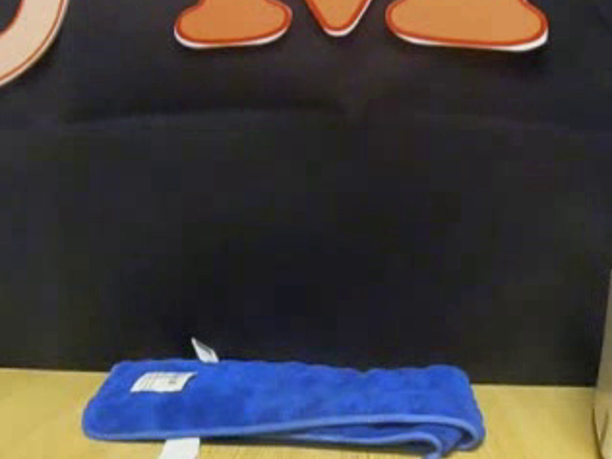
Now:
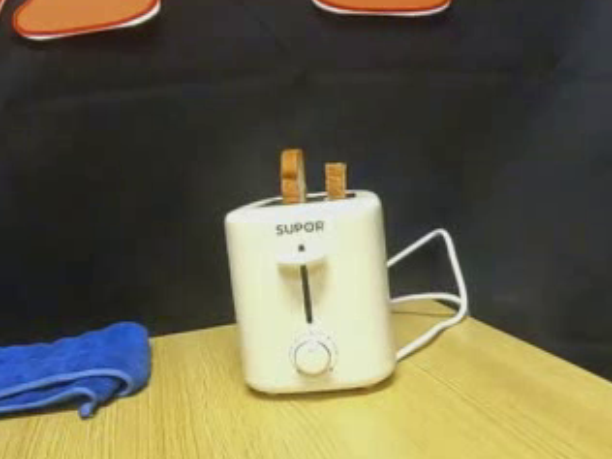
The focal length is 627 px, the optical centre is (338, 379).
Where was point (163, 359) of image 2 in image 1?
[490, 413]
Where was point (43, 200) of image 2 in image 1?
[391, 216]
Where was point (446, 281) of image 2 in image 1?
out of view
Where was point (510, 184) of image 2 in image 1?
out of view
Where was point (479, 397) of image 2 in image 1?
out of view
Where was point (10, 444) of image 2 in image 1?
out of view
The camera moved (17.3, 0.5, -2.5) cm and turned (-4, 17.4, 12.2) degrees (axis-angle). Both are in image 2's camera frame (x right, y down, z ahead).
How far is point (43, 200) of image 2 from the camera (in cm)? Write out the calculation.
In image 1: (391, 216)
Lens distortion: too large to triangulate
Estimated depth ≈ 71.4 cm
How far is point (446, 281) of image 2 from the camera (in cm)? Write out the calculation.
In image 1: out of view, so can't triangulate
Estimated depth ≈ 94.7 cm
